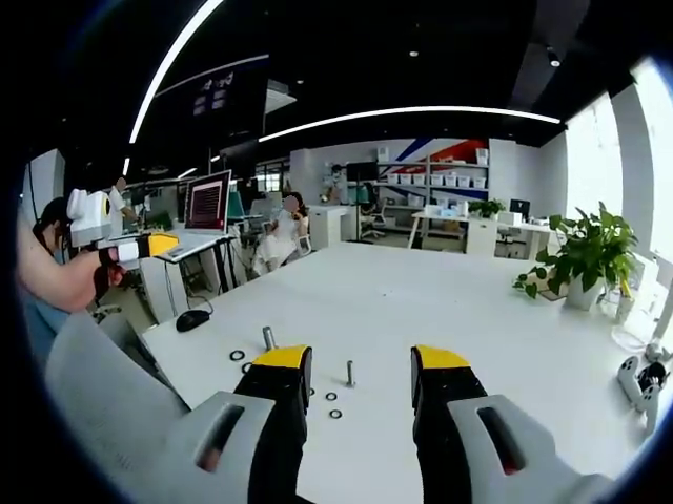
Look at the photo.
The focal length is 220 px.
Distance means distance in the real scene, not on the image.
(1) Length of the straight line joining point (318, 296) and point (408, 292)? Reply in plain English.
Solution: Taking depth into account, point (318, 296) and point (408, 292) are 0.30 metres apart.
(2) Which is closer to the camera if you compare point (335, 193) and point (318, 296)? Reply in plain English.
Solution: Checking point (335, 193) against point (318, 296), the one with less depth is point (318, 296).
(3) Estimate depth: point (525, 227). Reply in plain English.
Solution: From the lens, point (525, 227) is about 2.45 metres away.
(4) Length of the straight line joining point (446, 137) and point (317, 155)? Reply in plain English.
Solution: The vector from point (446, 137) to point (317, 155) has a length of 3.99 metres.
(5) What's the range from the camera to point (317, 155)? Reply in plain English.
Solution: Measured from the camera, point (317, 155) is 6.59 metres away.
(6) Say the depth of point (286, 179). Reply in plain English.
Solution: By my estimate, point (286, 179) is 6.46 metres from the camera.
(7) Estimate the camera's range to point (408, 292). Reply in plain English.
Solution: The camera's distance to point (408, 292) comes out to 0.71 metres.
